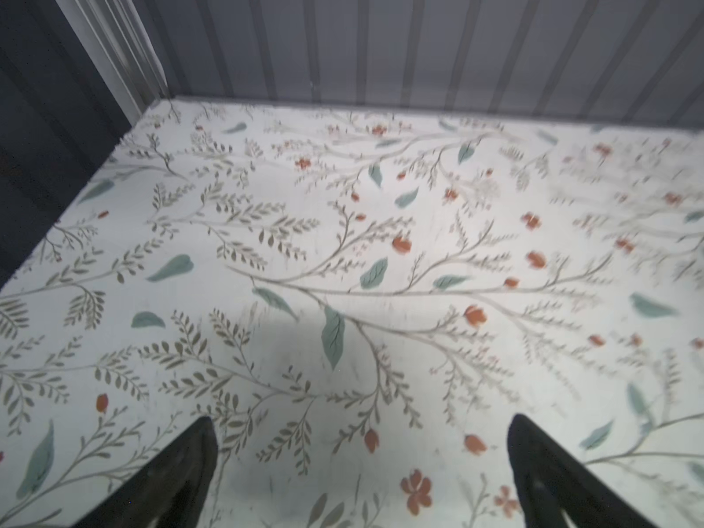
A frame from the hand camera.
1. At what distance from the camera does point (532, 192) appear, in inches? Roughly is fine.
11 inches.
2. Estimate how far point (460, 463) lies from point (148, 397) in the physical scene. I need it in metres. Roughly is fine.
0.18 metres.
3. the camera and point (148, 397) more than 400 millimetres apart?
No.
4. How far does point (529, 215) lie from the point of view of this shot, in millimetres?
256 millimetres.
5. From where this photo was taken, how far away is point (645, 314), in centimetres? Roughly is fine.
21 centimetres.
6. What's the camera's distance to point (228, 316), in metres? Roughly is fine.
0.21 metres.
